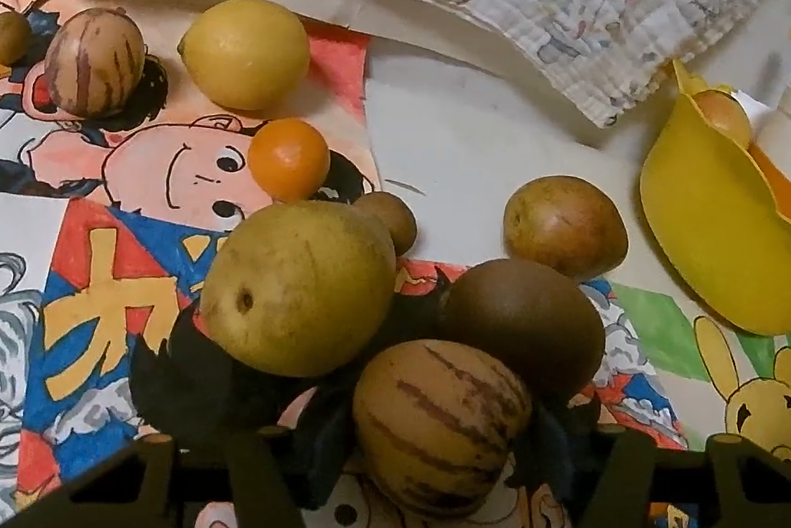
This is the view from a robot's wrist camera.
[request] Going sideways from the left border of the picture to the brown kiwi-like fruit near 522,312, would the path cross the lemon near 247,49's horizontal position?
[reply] Yes
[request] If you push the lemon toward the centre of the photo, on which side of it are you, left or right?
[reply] Left
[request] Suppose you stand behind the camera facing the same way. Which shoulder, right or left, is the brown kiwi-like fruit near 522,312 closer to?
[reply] Right
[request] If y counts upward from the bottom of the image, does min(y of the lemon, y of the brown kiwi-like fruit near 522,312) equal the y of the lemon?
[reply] No
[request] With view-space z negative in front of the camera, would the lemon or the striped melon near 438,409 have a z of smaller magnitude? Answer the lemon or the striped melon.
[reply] The striped melon
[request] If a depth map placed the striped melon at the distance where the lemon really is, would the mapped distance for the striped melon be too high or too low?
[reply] Too high
